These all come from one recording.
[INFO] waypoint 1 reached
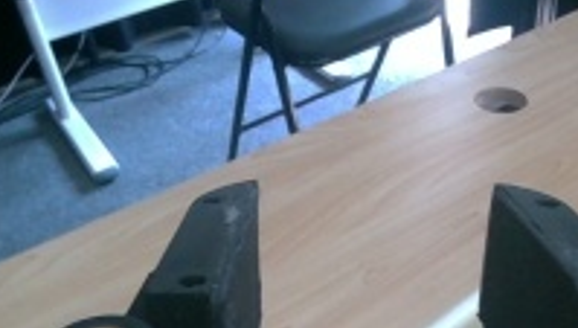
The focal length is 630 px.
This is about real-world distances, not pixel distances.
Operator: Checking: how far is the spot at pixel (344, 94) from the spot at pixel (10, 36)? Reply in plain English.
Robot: I'd say 3.5 feet.
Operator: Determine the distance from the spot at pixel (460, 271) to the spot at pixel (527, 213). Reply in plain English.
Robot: I get 1.2 feet.
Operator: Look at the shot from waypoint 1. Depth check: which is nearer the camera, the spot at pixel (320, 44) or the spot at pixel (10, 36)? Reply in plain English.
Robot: the spot at pixel (320, 44)
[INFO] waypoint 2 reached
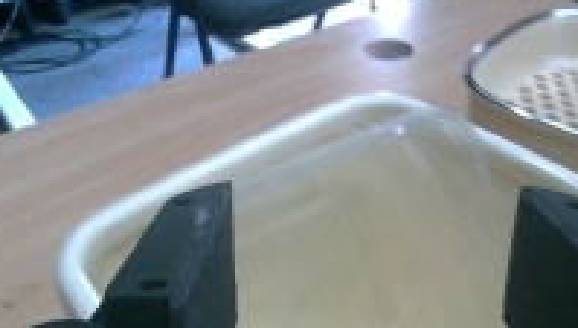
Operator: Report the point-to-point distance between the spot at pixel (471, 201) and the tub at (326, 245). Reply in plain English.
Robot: Approximately 0.2 feet.
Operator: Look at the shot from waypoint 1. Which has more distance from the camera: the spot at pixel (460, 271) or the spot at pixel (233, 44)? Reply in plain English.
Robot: Looks like the spot at pixel (233, 44).
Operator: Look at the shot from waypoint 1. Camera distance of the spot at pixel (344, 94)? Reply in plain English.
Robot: About 5.8 feet.
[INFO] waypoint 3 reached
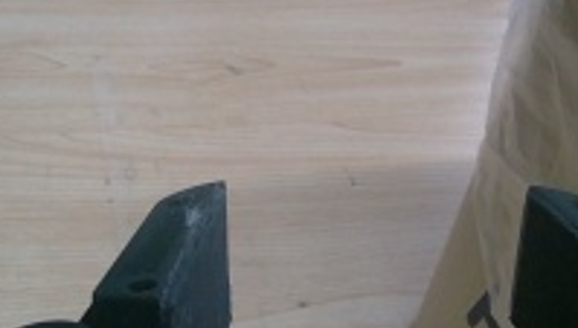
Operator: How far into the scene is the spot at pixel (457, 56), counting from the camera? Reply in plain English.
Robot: The camera is 1.2 feet from the spot at pixel (457, 56).
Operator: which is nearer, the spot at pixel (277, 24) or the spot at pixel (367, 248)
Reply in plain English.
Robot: The spot at pixel (367, 248) is closer to the camera.
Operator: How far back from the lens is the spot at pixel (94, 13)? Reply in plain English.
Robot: Looks like 1.1 feet.
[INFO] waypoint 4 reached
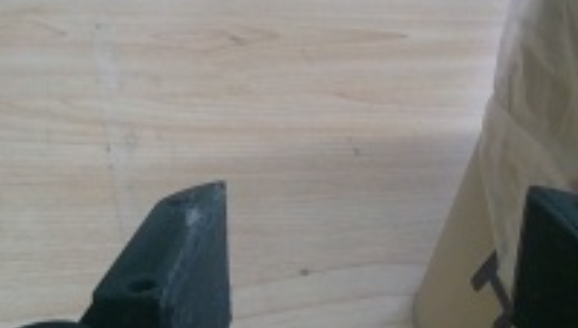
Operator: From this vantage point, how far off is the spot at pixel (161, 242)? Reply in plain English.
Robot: Maybe 0.3 feet.
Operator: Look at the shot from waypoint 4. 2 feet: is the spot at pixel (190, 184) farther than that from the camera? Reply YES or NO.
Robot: NO.
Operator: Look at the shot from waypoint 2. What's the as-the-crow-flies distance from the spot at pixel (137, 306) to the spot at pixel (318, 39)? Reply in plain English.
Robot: ~2.0 feet
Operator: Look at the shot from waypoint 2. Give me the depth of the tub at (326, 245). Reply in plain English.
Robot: It's 0.9 feet away.
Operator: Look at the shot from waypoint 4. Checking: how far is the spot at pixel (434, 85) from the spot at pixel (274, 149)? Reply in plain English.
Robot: roughly 0.3 feet
